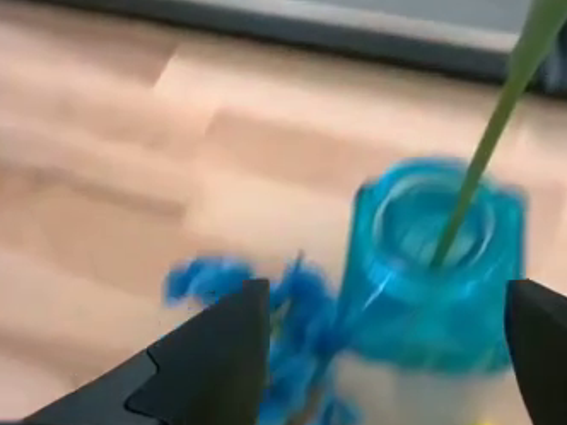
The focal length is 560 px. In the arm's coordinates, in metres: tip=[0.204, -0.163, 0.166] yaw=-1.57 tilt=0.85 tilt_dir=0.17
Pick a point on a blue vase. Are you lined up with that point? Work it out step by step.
Blue vase: at (422, 313)
Going straight down, the gripper lands at: (438, 417)
Gap right in the picture ≈ 0.000 m
Gap up in the picture ≈ 0.020 m
Picture right, in the arm's axes = (cos(yaw), sin(yaw)) = (cos(-1.57), sin(-1.57)) = (0.001, -1.000)
Picture up, in the arm's axes = (-sin(yaw), cos(yaw)) = (1.000, 0.001)
Move = gap right × picture right + gap up × picture up = 0.000 × (0.001, -1.000) + 0.020 × (1.000, 0.001) = (0.020, 0.000) m
Goal = tip + move = (0.204, -0.163) + (0.020, 0.000) = (0.224, -0.163) m
Length of the move = √(0.020² + 0.000²) = 0.02000 m
Lined up (within 0.02 m)? 0.02000 ≥ 0.02, so no
